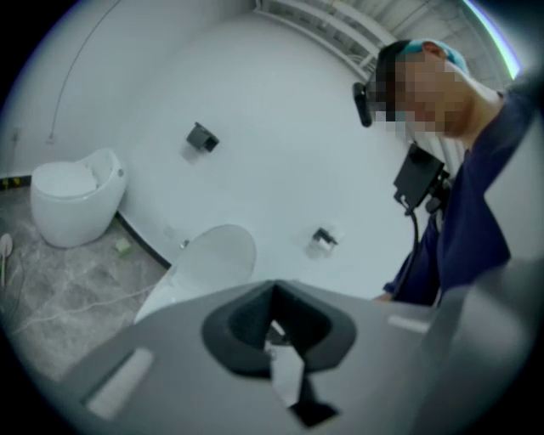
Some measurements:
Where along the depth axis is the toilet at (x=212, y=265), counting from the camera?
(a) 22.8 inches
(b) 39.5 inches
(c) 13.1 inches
a

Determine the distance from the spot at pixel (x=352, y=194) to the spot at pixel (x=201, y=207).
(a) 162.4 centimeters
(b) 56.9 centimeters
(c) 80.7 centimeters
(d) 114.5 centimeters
d

